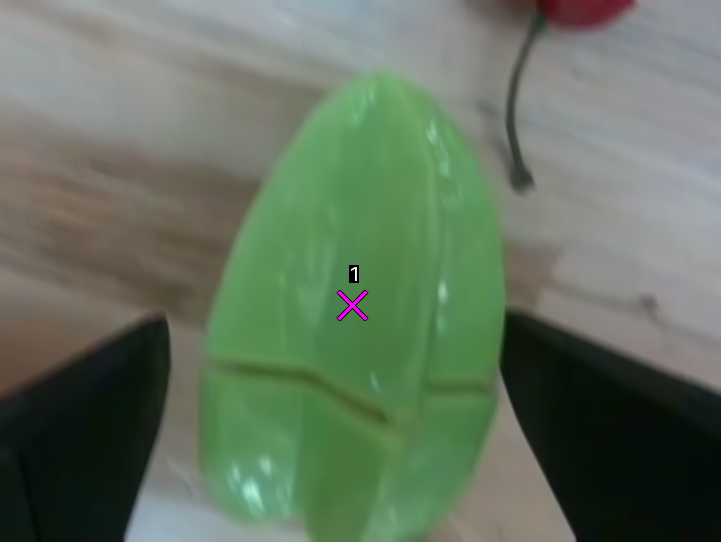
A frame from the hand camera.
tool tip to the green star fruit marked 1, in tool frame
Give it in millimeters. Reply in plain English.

1 millimetre to the right, 18 millimetres up and 22 millimetres back in the gripper frame.

